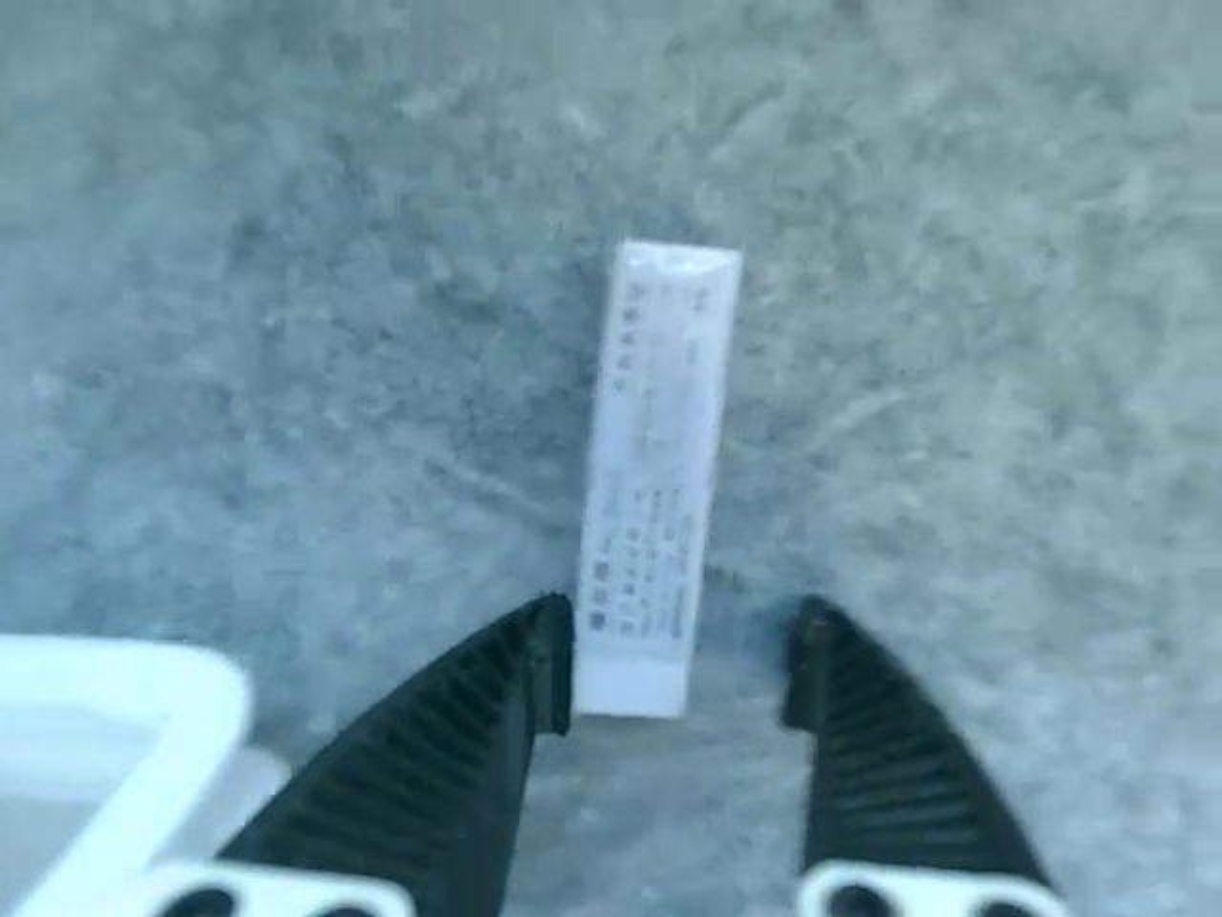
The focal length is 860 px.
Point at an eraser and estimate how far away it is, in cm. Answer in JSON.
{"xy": [661, 442], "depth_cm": 12.2}
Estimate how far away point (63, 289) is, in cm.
13.4
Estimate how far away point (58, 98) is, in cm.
13.3
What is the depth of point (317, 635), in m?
0.13
